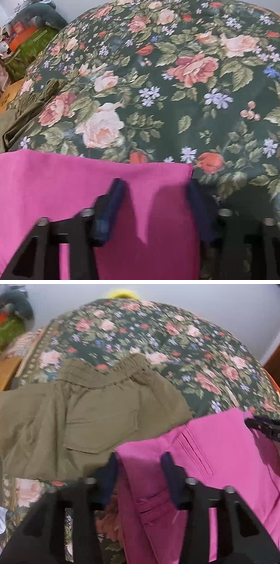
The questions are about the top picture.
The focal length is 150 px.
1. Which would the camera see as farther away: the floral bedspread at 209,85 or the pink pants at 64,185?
floral bedspread
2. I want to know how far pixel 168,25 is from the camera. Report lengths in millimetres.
232
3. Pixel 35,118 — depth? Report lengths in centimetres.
15
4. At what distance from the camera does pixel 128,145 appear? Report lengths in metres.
0.13
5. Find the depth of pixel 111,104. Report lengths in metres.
0.15
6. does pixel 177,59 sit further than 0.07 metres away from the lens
Yes
